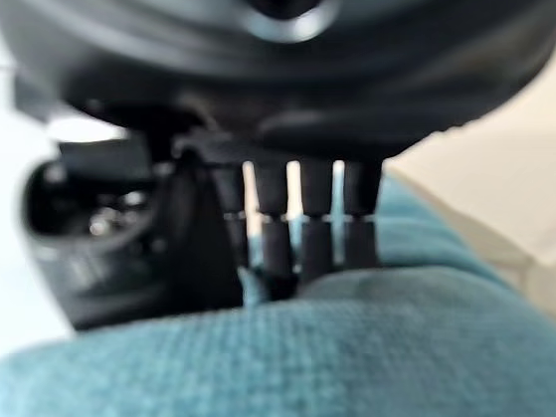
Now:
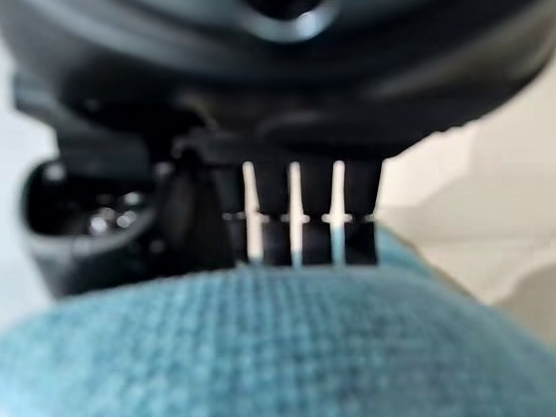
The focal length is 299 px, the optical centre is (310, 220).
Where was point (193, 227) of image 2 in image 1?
on the gripper
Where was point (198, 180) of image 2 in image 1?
on the gripper
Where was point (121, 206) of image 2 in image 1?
on the gripper
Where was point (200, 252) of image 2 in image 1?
on the gripper
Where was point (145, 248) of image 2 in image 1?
on the gripper
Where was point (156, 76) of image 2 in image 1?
on the gripper
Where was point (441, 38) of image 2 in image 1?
on the gripper
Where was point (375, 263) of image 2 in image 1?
on the gripper
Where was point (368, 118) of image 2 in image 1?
on the gripper
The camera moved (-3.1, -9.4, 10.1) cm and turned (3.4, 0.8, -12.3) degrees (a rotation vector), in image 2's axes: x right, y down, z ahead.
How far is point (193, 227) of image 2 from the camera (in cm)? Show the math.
Same point in image 1: it moves with the camera, so can't triangulate
Estimated depth ≈ 7.6 cm
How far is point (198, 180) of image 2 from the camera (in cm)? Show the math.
Same point in image 1: it moves with the camera, so can't triangulate
Estimated depth ≈ 7.6 cm
